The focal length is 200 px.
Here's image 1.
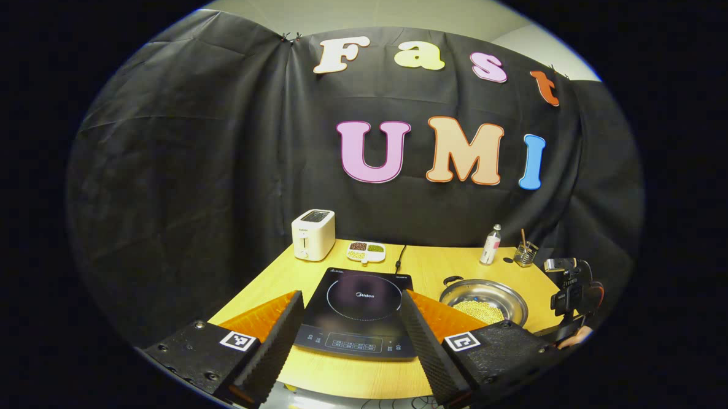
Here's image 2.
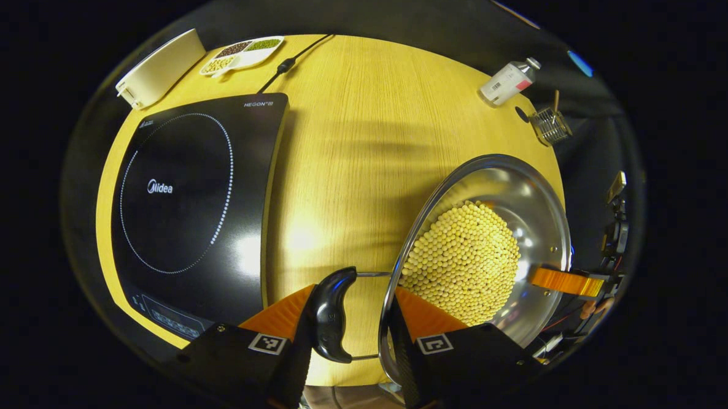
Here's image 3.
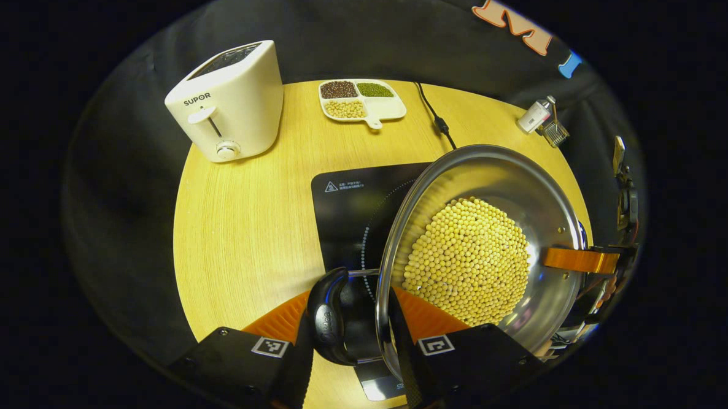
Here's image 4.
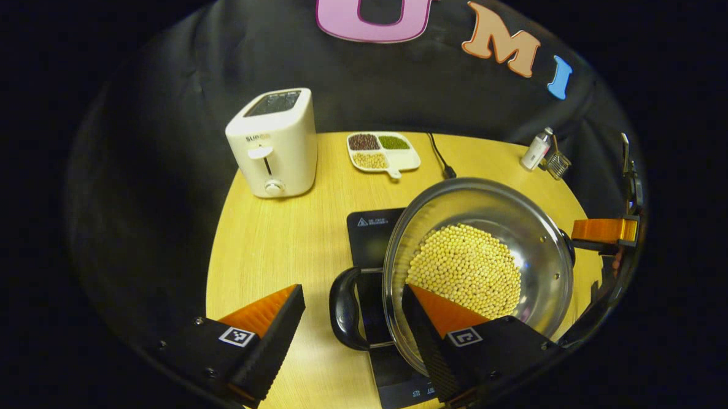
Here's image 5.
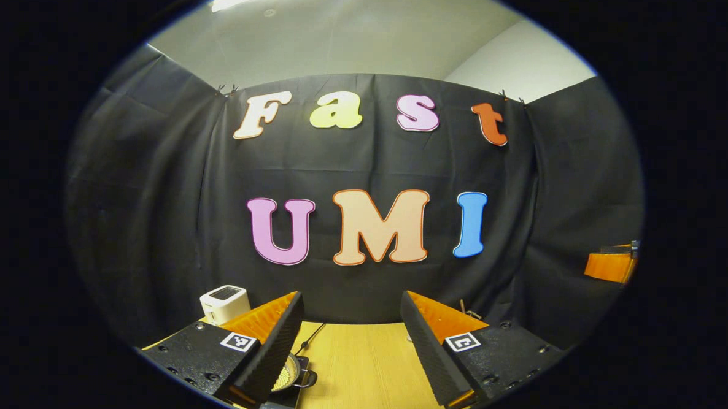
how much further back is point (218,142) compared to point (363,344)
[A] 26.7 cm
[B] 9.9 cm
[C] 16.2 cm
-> [C]
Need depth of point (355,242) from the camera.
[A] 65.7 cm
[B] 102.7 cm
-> [A]
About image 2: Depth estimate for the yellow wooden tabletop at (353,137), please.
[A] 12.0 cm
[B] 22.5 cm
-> [B]
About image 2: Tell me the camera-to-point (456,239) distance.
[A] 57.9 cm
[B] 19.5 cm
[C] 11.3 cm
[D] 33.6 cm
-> [B]
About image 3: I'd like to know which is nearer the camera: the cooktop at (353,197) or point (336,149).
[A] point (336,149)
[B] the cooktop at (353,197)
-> [B]
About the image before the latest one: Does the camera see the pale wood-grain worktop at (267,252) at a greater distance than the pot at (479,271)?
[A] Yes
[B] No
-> [A]
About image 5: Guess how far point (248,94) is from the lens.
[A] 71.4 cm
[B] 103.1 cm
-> [A]
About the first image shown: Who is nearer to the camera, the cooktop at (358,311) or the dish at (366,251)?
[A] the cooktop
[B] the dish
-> [A]
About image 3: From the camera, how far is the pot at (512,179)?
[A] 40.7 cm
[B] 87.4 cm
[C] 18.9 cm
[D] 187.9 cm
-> [C]
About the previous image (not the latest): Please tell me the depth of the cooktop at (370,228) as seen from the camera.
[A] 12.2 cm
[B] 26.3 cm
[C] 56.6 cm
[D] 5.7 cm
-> [B]
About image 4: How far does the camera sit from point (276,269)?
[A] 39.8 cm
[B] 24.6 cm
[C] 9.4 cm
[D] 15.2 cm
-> [B]
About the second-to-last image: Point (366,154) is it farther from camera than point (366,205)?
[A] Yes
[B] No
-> [A]
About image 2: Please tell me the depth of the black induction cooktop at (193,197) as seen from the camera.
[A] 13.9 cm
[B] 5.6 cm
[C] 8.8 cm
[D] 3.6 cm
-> [A]
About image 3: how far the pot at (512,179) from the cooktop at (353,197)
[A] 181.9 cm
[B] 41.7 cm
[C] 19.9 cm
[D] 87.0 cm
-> [C]
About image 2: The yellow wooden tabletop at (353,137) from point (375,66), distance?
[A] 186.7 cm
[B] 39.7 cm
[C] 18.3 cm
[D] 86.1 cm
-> [C]
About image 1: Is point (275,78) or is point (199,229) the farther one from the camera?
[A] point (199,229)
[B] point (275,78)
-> [B]
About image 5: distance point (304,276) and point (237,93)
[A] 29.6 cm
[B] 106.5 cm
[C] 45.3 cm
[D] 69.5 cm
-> [B]
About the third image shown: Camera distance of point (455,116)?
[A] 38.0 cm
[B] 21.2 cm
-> [A]
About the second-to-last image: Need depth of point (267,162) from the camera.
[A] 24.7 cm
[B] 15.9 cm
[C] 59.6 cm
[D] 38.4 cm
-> [A]
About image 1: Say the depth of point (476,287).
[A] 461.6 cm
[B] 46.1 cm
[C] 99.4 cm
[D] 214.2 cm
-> [B]
